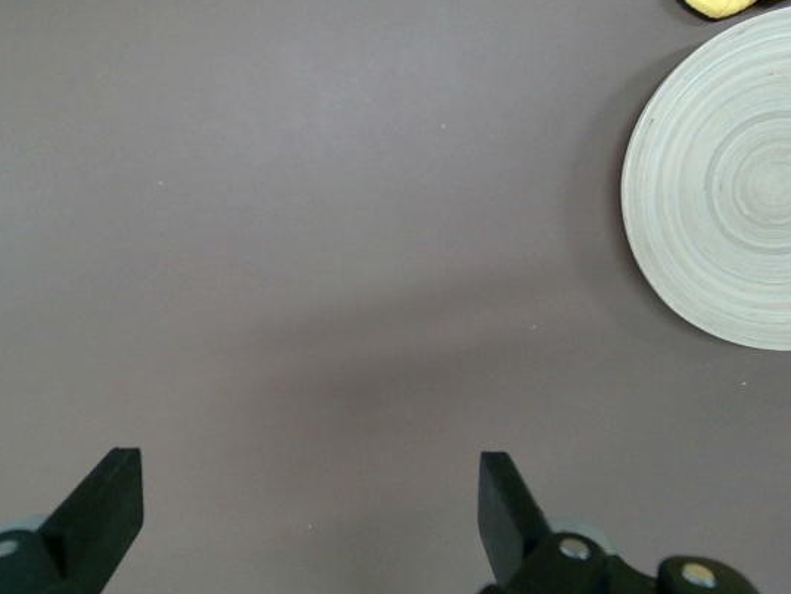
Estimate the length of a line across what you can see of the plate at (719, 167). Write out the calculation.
Actual span ~ 27.0 cm
Edge pixels: (718, 34), (718, 336)
Span in pixels = 336 - 34 = 302 px
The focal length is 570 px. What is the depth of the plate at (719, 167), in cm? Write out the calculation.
Depth = focal length * actual span / span in pixels = 570 * 27.0 / 302 = 51.0 cm
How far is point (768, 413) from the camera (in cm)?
55.2
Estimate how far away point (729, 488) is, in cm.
56.4
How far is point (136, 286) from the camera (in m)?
0.58
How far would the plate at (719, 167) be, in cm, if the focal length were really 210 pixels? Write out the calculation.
Depth = focal length * actual span / span in pixels = 210 * 27.0 / 302 = 18.8 cm
